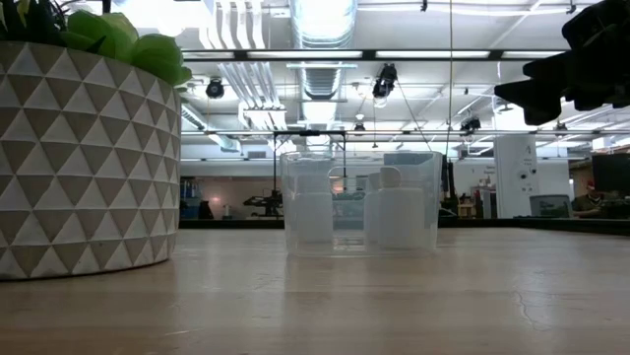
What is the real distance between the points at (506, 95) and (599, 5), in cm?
12.4
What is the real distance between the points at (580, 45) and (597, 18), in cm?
3.5
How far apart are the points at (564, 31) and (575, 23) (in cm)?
1.6
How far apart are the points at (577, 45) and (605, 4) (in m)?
0.05
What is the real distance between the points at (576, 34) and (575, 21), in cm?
1.5
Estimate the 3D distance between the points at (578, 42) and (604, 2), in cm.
4.5
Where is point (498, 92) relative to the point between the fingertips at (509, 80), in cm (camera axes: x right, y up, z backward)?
0.2, -0.7, -2.5
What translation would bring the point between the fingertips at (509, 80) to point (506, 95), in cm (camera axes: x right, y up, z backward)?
1.1, -1.0, -2.5
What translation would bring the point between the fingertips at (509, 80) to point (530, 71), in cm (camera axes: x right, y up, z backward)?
0.3, 0.0, 3.1
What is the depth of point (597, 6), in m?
0.35
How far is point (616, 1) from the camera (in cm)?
33.7
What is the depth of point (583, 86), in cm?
32.4
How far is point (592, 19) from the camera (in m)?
0.36
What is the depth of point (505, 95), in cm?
39.1
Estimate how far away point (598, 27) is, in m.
0.35
